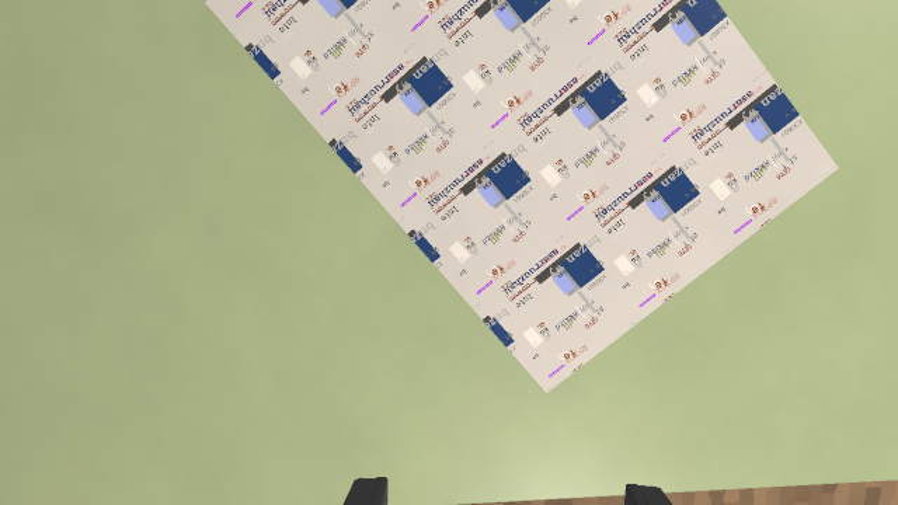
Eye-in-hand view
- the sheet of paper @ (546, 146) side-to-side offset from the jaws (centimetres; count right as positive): 4
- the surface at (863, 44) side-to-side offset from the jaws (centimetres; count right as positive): 21
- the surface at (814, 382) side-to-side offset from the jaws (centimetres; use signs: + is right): 21
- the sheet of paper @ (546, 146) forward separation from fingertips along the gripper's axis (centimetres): 22
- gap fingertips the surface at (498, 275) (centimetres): 22
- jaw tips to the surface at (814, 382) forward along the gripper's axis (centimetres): 22
